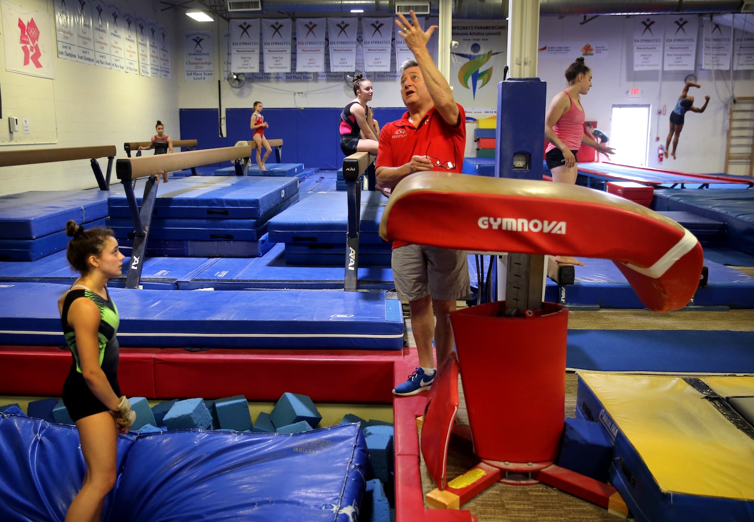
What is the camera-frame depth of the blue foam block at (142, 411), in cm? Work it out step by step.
Edges: (137, 397), (137, 430)
Physical size across the line of sight ≈ 17.9 cm
Size in pixels = 430 − 397 = 33 px
Focal length ≈ 580 px
Distance from the camera = focal length × physical size ÷ size in pixels = 580 × 17.9 ÷ 33 = 314.6 cm
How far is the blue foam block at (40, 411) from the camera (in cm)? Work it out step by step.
Edges: (28, 404), (56, 404)
Physical size across the line of sight ≈ 16.5 cm
Size in pixels = 56 − 28 = 28 px
Distance from the camera = focal length × physical size ÷ size in pixels = 580 × 16.5 ÷ 28 = 341.8 cm
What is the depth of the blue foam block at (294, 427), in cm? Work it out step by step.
Edges: (277, 433), (309, 424)
Physical size across the line of sight ≈ 17.1 cm
Size in pixels = √((309 − 277)² + (433 − 424)²) = 33 px
Distance from the camera = focal length × physical size ÷ size in pixels = 580 × 17.1 ÷ 33 = 300.5 cm
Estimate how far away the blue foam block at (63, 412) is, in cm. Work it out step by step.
Edges: (59, 399), (71, 424)
Physical size across the line of sight ≈ 15.9 cm
Size in pixels = √((71 − 59)² + (424 − 399)²) = 28 px
Distance from the camera = focal length × physical size ÷ size in pixels = 580 × 15.9 ÷ 28 = 329.4 cm
